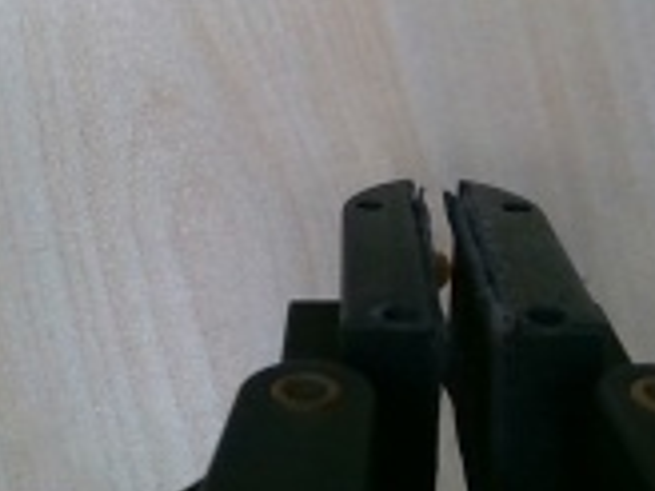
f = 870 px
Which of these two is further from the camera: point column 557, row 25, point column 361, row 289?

Point column 557, row 25 is the farther one.

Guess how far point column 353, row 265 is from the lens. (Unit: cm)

Maybe 8.5 centimeters.

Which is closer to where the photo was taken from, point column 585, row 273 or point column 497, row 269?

Pretty sure it's point column 497, row 269.

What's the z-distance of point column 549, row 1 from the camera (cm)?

Point column 549, row 1 sits about 12.3 centimeters away.

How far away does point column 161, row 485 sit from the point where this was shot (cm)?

It's roughly 13.7 centimeters from the lens.

